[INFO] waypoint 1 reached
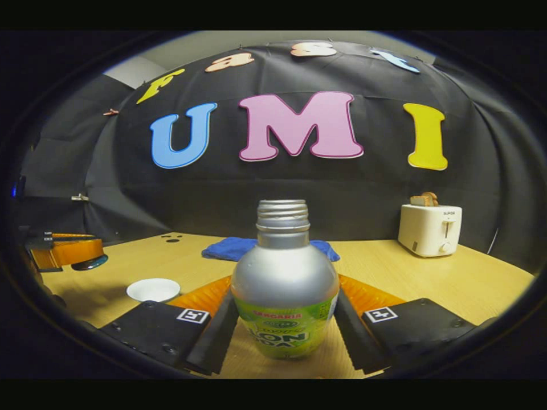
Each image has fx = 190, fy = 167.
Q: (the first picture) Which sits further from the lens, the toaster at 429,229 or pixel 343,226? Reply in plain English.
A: Pixel 343,226, by depth.
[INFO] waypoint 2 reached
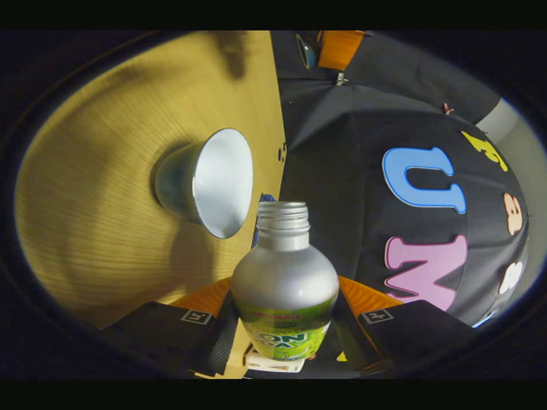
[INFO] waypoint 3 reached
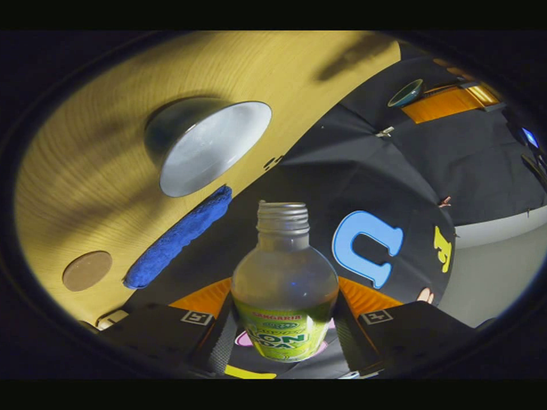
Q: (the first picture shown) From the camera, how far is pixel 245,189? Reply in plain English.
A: The camera is 56.7 cm from pixel 245,189.
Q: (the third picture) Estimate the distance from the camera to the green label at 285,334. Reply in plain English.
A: 8.3 cm.
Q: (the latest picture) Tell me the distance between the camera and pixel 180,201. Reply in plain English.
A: Roughly 26.8 cm from the viewpoint.
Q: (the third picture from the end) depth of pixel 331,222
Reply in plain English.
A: Roughly 54.6 cm.
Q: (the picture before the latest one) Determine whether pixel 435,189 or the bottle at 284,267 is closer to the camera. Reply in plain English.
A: The nearer one is the bottle at 284,267.
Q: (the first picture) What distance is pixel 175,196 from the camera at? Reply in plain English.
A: 62.1 cm.
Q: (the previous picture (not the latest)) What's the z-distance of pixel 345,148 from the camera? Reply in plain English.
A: It's roughly 54.7 cm from the lens.
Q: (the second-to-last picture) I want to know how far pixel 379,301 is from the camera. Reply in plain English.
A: It's roughly 7.5 cm from the lens.
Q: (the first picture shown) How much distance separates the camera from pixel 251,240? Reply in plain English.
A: 56.6 cm, roughly.
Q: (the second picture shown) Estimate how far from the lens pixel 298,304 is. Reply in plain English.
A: Around 7.9 cm.
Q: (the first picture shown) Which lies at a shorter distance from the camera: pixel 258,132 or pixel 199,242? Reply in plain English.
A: Should be pixel 258,132.
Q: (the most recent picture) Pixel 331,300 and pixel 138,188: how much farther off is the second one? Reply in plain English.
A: Approximately 5.9 cm.
